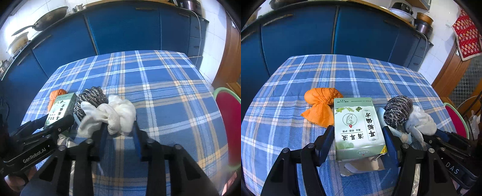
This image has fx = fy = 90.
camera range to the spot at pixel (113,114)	10.8 cm
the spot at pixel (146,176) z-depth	8.1 cm
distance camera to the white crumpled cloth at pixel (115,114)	10.8 cm
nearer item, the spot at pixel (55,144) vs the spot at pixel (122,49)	the spot at pixel (55,144)
